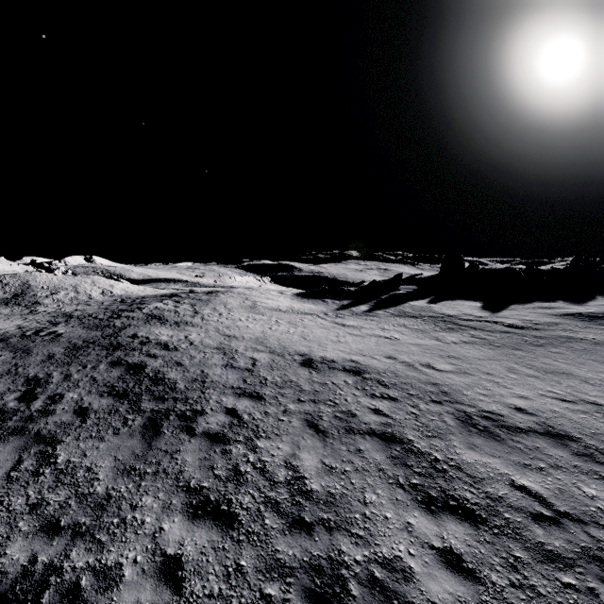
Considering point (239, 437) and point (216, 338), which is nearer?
point (239, 437)

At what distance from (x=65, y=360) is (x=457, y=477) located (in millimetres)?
13587

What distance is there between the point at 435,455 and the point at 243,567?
4.49 metres

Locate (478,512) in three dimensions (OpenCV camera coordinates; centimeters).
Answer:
(308, 367, 526)

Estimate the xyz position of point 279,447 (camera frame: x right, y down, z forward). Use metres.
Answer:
(-0.51, 3.37, 6.99)

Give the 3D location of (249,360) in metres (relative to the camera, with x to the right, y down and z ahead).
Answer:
(-2.14, 2.37, 12.31)

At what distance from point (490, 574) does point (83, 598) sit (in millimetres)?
5576

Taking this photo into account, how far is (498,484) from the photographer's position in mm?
5867

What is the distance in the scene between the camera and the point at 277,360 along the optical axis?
12.3m

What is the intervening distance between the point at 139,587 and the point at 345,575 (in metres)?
2.86

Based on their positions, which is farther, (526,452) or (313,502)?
(526,452)

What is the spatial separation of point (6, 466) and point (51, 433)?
3.59ft

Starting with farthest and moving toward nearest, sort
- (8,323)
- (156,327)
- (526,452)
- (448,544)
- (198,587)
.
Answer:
(8,323) > (156,327) > (526,452) > (448,544) > (198,587)

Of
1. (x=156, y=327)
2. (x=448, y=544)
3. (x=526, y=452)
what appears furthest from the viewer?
(x=156, y=327)

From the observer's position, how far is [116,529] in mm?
4969

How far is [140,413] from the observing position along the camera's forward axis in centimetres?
824

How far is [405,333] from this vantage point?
18.0 metres

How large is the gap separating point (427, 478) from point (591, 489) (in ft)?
9.75

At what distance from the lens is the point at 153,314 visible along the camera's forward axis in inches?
758

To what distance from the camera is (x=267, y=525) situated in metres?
5.07

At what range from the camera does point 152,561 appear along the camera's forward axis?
4496 mm

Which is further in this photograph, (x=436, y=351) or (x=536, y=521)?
(x=436, y=351)

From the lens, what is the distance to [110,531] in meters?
4.94
